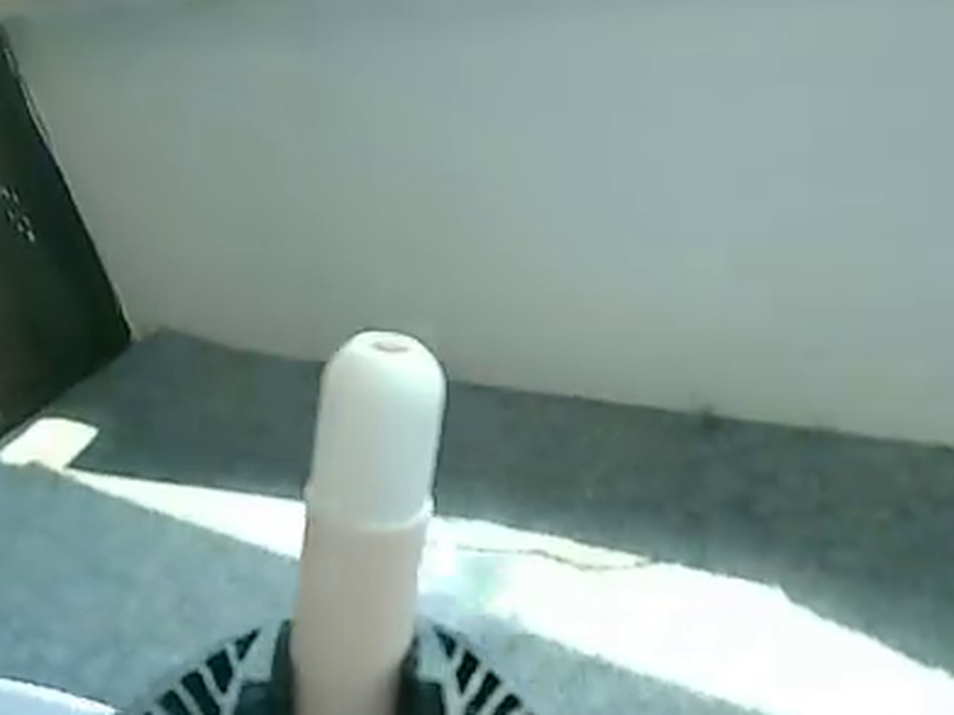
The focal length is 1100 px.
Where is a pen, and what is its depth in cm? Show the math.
Position in the image: (359, 540)
Edges: (297, 672), (396, 684)
Size in the image = √((396 - 297)² + (684 - 672)²) = 100 px
Actual size ≈ 1.1 cm
Distance from the camera = focal length · actual size / size in the image = 1100 · 1.1 / 100 = 12.1 cm
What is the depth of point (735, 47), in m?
0.458
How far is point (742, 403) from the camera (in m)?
0.563
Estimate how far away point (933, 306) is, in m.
0.477
